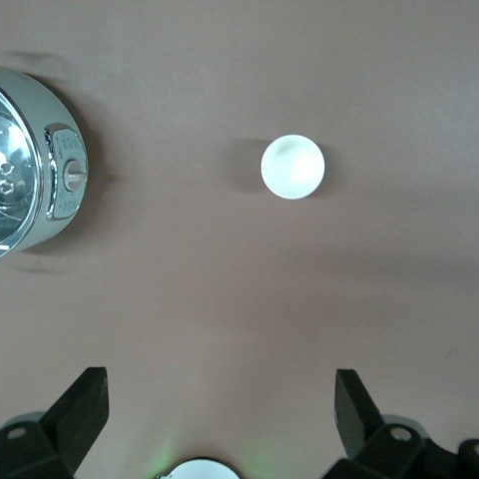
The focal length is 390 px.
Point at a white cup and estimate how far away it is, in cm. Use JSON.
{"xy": [292, 165], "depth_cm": 51.1}
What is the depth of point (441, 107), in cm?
52.2
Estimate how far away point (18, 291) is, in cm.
63.0
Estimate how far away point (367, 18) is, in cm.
49.9
